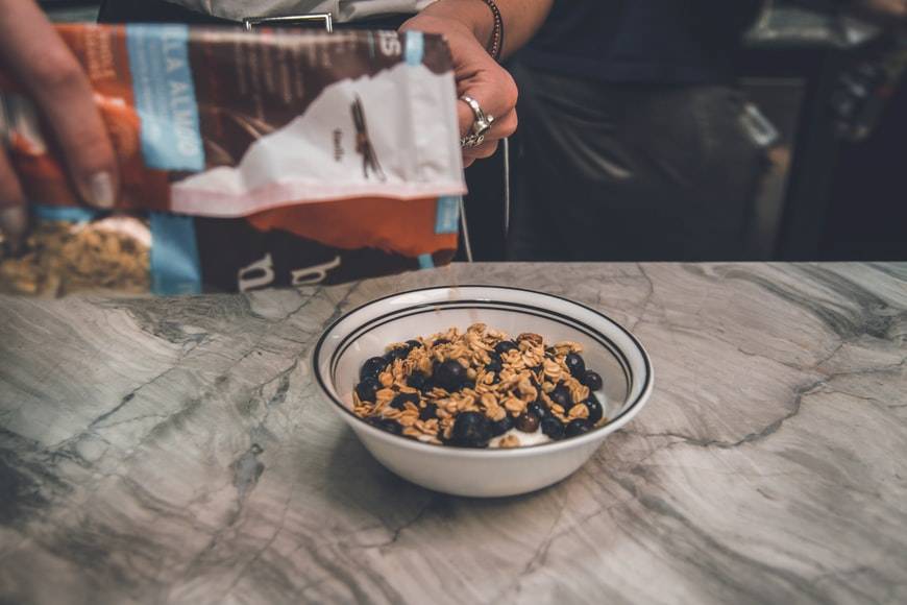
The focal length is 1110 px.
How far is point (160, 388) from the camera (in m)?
0.599
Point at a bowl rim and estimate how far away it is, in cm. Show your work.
Location: (489, 453)
Edge pixels: (314, 374), (648, 393)
Size in the image = √((648 − 314)² + (393 − 374)²) = 335 px
Actual size ≈ 14.7 cm
Distance from the camera = focal length × actual size / size in the image = 1110 × 14.7 / 335 = 48.7 cm
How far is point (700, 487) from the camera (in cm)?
53.4
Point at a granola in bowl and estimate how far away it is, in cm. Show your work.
Location: (481, 390)
Edge pixels: (356, 388), (602, 394)
Size in the image = √((602 − 356)² + (394 − 388)²) = 246 px
Actual size ≈ 12.0 cm
Distance from the camera = focal length × actual size / size in the image = 1110 × 12.0 / 246 = 54.1 cm
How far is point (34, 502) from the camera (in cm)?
51.8
